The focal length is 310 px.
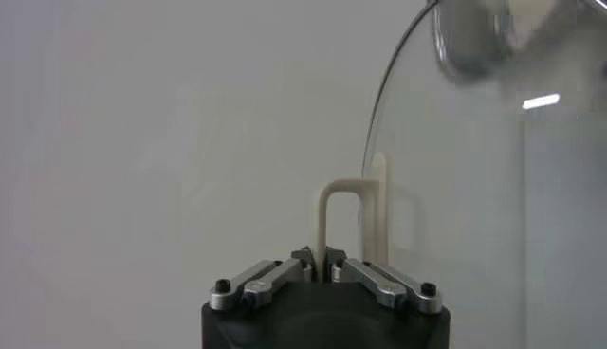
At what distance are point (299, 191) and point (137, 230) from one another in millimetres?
307

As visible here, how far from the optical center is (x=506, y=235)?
492 mm

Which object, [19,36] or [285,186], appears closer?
[285,186]

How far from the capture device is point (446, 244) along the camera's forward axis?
51.0cm

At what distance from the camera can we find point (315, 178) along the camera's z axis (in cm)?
55.4

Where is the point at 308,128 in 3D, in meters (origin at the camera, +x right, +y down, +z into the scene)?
(0.006, -0.085, 0.563)

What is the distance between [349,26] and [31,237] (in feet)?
2.343

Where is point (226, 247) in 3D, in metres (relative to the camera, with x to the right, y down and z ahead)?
(-0.141, 0.127, 0.558)

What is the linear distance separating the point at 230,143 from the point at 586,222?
538 millimetres

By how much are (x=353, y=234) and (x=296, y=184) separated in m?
0.134

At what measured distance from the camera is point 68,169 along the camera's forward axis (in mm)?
587

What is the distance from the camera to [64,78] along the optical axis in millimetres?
600

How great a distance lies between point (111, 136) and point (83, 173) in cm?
8.7

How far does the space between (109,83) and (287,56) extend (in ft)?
1.128

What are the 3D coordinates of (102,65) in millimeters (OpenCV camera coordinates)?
(-390, -212, 595)

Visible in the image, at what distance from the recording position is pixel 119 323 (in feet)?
1.845

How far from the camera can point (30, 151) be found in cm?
59.5

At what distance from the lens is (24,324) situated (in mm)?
572

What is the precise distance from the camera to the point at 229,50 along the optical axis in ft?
1.911
